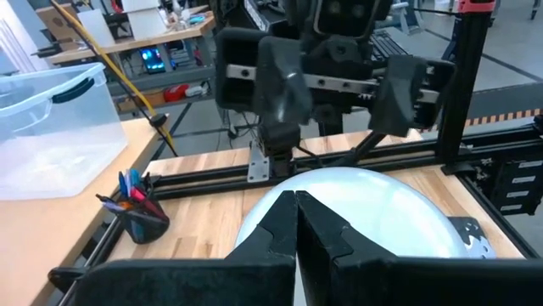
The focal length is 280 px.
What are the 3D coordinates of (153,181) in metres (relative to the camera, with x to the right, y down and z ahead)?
(-0.290, 0.064, 0.659)

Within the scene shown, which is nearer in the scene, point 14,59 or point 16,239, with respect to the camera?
point 16,239

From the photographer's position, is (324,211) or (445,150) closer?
(324,211)

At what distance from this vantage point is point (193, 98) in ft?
6.818

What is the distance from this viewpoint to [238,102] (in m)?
0.251

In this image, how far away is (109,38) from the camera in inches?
68.71

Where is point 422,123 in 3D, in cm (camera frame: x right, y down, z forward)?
(13.9, -2.9, 25.4)

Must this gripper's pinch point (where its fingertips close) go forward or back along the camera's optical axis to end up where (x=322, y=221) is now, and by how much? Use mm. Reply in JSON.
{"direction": "back", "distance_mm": 33}

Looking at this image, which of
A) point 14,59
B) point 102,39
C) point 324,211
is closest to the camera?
point 324,211

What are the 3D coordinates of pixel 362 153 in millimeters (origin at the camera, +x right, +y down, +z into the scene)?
(187, -3, 576)

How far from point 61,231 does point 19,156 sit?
204mm

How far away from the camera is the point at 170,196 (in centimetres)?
63.9

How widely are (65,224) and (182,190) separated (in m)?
0.272

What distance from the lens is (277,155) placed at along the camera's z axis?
0.614m

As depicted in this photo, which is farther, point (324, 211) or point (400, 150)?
point (400, 150)

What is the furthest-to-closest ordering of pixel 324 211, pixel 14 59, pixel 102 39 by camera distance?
pixel 14 59 > pixel 102 39 > pixel 324 211

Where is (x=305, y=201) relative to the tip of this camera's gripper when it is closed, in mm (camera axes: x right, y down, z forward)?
(0, -4, -19)

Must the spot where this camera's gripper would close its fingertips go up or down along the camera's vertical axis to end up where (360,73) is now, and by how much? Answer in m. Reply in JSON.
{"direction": "up", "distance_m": 0.092}

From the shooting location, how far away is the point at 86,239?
0.582m

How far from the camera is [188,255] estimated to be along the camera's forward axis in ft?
1.668

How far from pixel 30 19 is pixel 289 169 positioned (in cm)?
407.6

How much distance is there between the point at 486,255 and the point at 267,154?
0.424m

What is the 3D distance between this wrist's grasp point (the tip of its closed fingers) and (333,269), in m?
0.049

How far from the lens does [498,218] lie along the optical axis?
1.531 ft

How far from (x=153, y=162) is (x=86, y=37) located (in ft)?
1.294

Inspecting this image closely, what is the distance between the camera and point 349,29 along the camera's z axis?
9.31 inches

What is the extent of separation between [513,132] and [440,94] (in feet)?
1.815
